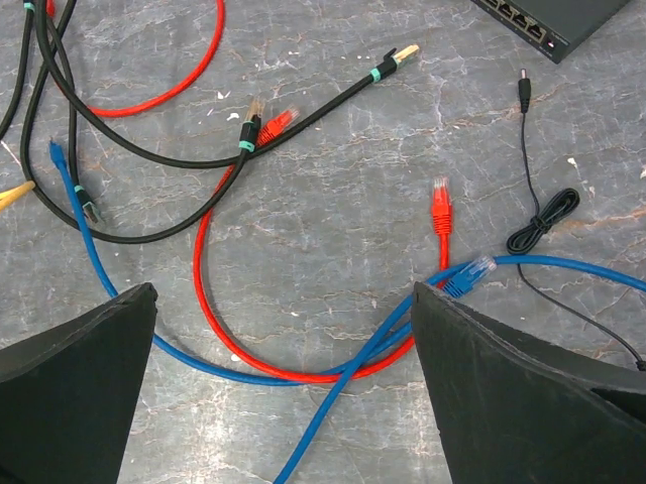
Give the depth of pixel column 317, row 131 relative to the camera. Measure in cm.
roughly 36.2 cm
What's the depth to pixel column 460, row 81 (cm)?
roughly 35.9 cm
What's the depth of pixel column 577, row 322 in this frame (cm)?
roughly 30.8 cm
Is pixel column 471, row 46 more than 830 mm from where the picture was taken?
no
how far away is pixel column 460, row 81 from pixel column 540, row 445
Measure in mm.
roughly 335 mm
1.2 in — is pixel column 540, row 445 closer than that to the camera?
no
